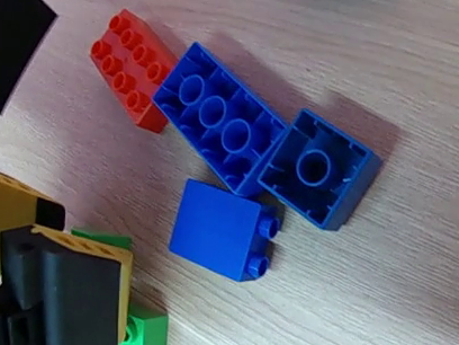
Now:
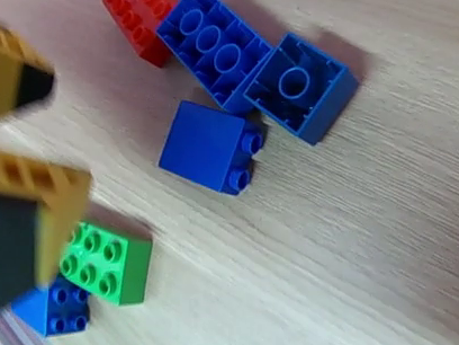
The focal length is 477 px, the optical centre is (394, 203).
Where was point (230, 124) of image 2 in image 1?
[244, 208]
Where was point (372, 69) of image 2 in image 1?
[396, 143]
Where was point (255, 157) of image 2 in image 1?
[274, 240]
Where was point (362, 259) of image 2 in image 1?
out of view
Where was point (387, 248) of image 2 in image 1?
[420, 335]
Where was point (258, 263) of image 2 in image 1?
out of view
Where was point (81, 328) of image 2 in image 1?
out of view
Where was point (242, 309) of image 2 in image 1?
out of view
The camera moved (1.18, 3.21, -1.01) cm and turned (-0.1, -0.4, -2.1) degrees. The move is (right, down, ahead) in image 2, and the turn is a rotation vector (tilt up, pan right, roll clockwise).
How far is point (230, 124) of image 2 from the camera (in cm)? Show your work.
Same point in image 1: (244, 208)
Lens distortion: too large to triangulate
Depth by eye ≈ 18.5 cm
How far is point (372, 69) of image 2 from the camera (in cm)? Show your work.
Same point in image 1: (396, 143)
Lens distortion: small
Without the rotation = (396, 143) rotated by (0.1, 0.4, 2.1) degrees = (402, 142)
Shift in y = 142 - 69 = 73 px
Pixels from centre = 142 - 203 = -61 px
Depth = (focal length · move down - pixels from centre · move ahead) / shift = (477 · 3.21 - (-61) · (-1.01)) / 73 = (1531.17 - 61.61) / 73 = 1469.56 / 73 = 20.1 cm
